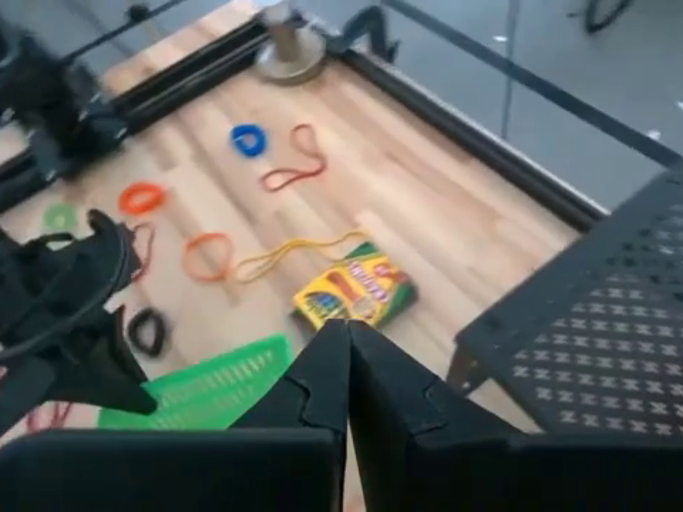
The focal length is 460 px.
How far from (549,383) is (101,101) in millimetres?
660

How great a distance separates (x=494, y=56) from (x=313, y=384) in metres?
2.064

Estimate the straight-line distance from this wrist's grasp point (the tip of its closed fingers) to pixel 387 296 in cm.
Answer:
32.0

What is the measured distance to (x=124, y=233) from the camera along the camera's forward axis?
0.295 meters

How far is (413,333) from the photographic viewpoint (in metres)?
0.435

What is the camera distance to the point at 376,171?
54.3 cm

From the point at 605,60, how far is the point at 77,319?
2.035 meters

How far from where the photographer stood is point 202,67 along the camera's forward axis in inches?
26.71

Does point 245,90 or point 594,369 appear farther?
point 245,90

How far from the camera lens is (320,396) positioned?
6.8 cm

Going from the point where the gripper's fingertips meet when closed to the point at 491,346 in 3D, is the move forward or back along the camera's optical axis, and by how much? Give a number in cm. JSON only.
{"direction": "forward", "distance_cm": 17.2}

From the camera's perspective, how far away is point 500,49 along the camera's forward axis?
1.894 metres

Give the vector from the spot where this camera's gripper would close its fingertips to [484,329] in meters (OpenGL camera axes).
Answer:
(0.084, -0.026, -0.178)

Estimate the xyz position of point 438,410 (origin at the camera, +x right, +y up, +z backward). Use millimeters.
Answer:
(13, -22, -65)

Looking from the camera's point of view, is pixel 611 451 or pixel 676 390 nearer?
pixel 611 451

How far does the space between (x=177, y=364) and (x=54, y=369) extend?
0.200 meters

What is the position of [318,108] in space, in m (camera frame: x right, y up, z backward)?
(-0.032, 0.196, -0.612)

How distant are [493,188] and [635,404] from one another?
0.299 m

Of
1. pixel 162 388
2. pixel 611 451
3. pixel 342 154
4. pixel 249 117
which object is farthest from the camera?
pixel 249 117

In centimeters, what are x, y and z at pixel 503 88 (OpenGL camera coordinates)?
(60.1, 62.6, -176.6)

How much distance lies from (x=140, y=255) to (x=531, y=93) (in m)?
1.639

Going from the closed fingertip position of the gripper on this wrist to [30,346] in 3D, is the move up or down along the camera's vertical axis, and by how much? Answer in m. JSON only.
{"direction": "down", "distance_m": 0.031}

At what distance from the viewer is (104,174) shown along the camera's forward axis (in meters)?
0.598

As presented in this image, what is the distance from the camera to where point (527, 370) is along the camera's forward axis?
0.271m

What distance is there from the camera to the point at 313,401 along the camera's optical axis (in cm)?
6.6

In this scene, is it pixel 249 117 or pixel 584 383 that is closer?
pixel 584 383

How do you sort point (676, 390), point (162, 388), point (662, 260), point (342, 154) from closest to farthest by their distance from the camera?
point (676, 390), point (662, 260), point (162, 388), point (342, 154)
